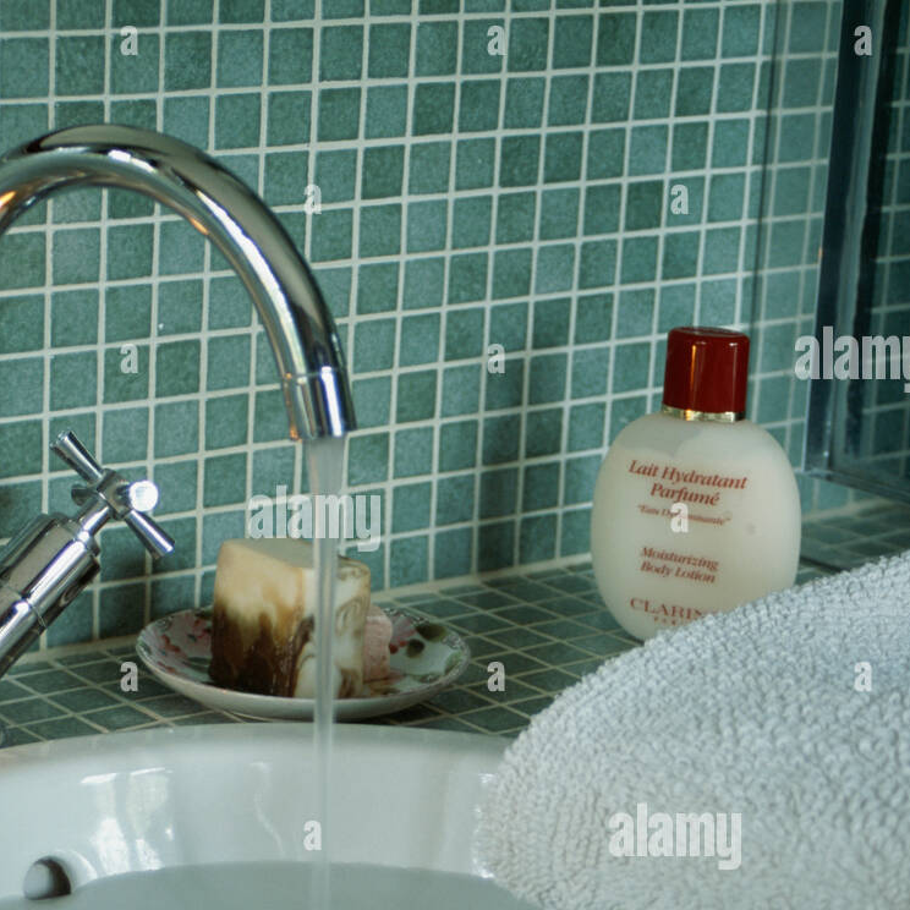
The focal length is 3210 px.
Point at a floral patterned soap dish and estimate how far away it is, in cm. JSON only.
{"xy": [387, 695], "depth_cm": 125.9}
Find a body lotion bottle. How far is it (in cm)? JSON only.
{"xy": [694, 497], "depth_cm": 133.9}
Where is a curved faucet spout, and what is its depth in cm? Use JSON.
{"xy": [102, 169], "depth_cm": 108.1}
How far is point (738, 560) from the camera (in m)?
1.336
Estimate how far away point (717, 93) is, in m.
1.452
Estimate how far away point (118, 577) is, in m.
1.332
